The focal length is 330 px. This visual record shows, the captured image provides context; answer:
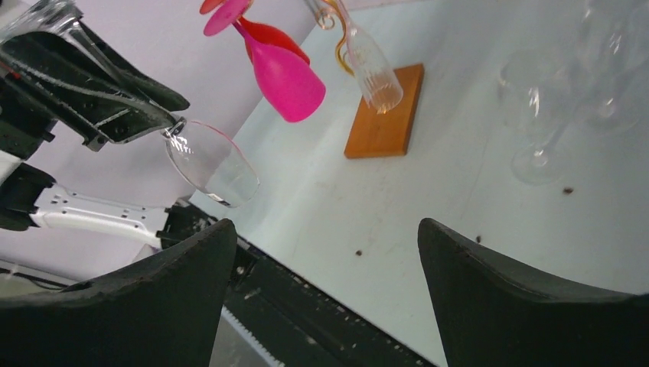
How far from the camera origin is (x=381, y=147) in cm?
59.4

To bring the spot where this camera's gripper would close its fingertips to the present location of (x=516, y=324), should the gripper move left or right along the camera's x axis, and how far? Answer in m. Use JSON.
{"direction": "right", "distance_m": 0.041}

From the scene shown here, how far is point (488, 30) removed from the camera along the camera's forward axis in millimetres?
632

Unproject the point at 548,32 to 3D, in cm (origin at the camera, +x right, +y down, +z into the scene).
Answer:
(37.9, -26.0, 55.8)

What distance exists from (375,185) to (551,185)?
10.20 inches

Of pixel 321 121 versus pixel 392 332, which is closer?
pixel 392 332

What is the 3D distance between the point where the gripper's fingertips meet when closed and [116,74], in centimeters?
21.6

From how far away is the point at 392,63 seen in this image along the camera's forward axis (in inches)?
28.76

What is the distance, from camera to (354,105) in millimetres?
723

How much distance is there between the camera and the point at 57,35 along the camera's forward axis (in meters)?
0.240

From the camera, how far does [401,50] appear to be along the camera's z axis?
29.10 inches

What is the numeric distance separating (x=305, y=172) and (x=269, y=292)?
251 millimetres

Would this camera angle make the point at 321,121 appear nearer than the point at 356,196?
No

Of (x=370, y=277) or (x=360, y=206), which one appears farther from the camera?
(x=360, y=206)

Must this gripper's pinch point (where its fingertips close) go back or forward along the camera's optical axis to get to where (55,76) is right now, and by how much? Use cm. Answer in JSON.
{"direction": "forward", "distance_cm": 8.9}

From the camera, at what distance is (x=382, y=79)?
48.4 cm

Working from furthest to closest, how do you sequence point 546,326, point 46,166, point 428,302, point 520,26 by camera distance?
point 46,166
point 520,26
point 428,302
point 546,326

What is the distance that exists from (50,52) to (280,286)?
1.471 feet

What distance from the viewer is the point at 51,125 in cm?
35.9

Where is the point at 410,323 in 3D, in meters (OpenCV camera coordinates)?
(0.110, 0.184, 0.434)

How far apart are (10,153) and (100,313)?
0.432 meters

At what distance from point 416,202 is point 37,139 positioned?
490 millimetres

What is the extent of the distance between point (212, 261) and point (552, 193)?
0.454 metres

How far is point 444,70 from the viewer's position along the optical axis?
0.637m

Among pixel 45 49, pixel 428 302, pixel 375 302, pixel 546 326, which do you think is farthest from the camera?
pixel 375 302

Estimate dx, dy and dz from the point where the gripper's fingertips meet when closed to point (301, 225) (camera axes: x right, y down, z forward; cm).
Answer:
(-4.7, 6.0, 47.5)

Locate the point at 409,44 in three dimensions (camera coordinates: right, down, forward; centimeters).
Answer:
(18.4, -31.1, 73.2)
